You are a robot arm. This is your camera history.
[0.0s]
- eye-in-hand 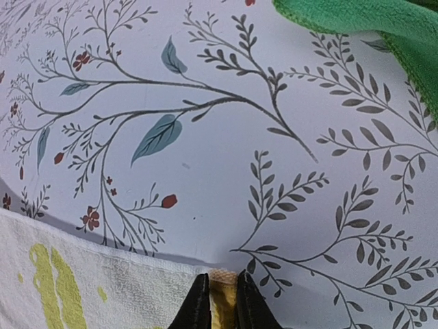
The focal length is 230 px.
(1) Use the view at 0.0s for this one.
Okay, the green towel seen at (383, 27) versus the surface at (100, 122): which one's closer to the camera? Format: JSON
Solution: {"answer": "green towel seen at (383, 27)"}
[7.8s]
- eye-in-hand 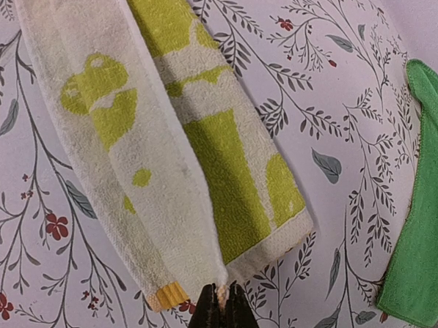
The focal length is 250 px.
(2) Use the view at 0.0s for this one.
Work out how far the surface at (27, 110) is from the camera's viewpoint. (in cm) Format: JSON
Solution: {"answer_cm": 14.0}
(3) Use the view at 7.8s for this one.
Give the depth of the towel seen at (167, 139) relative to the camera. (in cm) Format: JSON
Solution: {"answer_cm": 13.4}
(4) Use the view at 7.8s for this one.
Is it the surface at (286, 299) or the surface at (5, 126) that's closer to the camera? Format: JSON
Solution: {"answer": "surface at (5, 126)"}
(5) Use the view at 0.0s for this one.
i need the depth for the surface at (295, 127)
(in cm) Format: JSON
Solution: {"answer_cm": 9.9}
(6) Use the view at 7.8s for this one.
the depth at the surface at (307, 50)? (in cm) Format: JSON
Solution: {"answer_cm": 17.7}
